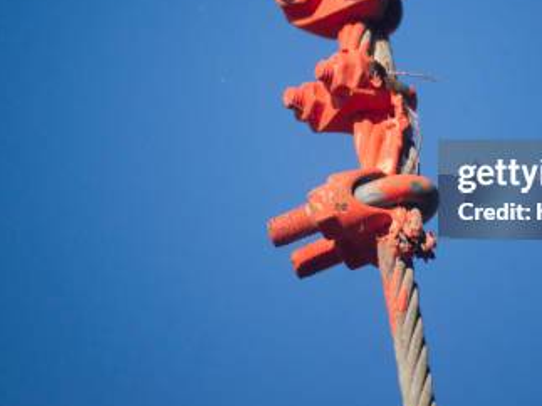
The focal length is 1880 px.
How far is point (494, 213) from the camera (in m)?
1.137
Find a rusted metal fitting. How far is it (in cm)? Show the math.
Position in the image: (356, 218)
Endpoints: (274, 242), (437, 195)
Apparent size = √((437 - 274)² + (242 - 195)²) = 170 px
Actual size ≈ 8.0 cm
Distance = focal length × actual size / apparent size = 1880 × 8.0 / 170 = 88.5 cm
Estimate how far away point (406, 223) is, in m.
0.886
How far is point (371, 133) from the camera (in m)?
0.920
